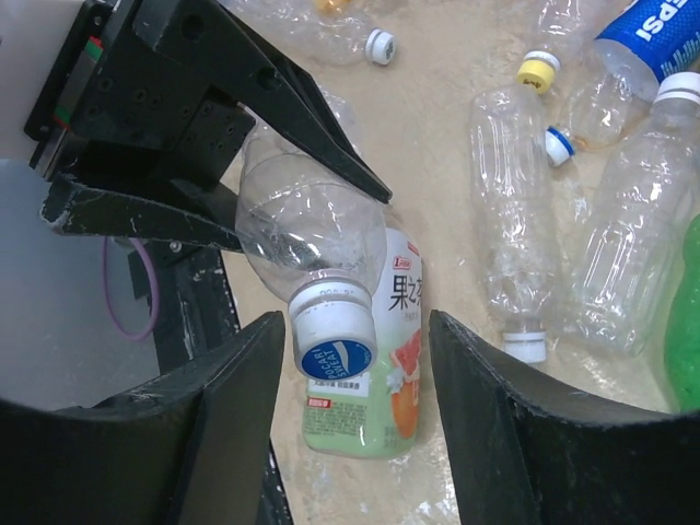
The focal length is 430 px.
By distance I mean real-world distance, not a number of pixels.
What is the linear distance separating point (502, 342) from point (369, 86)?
11.96 inches

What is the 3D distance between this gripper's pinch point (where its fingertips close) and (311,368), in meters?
0.022

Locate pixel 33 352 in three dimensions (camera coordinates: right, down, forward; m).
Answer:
(-0.434, 0.111, 0.566)

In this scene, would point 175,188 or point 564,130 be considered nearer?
point 175,188

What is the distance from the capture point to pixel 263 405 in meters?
0.119

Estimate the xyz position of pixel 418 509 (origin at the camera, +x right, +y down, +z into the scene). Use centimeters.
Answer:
(4.9, 19.6, 34.8)

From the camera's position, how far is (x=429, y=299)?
386 millimetres

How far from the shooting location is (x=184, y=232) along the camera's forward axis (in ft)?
0.580

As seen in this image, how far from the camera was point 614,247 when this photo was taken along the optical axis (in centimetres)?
29.1

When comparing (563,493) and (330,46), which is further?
(330,46)

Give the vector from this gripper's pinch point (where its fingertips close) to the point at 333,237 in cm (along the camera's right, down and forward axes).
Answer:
(-0.8, -3.0, 1.4)

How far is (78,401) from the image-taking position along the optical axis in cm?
51.5

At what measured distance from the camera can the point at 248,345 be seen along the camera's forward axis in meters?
0.108

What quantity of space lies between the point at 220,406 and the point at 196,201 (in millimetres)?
125

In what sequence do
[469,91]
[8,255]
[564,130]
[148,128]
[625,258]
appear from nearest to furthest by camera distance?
[148,128]
[625,258]
[564,130]
[469,91]
[8,255]

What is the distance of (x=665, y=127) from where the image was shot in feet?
1.018

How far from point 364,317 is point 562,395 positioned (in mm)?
83

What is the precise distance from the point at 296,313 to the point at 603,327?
0.729 ft

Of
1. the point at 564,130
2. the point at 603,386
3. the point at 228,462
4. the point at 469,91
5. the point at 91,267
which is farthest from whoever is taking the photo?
the point at 91,267

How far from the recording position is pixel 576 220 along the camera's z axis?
0.354 m

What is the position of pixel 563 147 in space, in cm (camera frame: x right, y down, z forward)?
(17.0, -10.1, 35.4)

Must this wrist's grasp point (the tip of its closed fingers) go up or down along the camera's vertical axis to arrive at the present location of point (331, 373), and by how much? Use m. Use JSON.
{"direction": "down", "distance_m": 0.019}

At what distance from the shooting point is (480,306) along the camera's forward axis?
367 mm

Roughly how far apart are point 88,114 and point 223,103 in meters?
0.063

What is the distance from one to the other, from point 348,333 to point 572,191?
0.982 ft

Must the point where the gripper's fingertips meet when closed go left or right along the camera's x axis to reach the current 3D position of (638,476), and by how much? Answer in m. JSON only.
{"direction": "right", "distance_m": 0.029}

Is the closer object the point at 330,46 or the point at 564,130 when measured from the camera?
the point at 564,130
